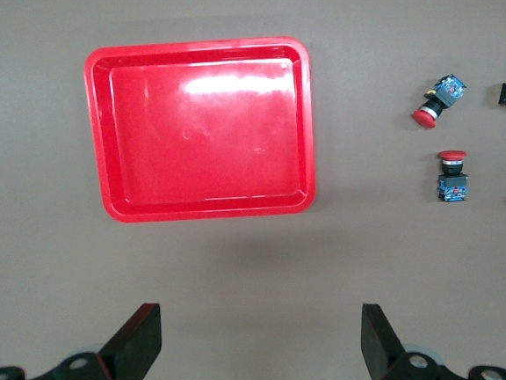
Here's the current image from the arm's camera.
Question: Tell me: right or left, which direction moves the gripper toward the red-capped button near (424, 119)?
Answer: right

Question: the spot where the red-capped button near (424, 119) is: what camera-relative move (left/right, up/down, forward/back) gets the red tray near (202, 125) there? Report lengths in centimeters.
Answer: right 33.9, up 0.6, back 2.3

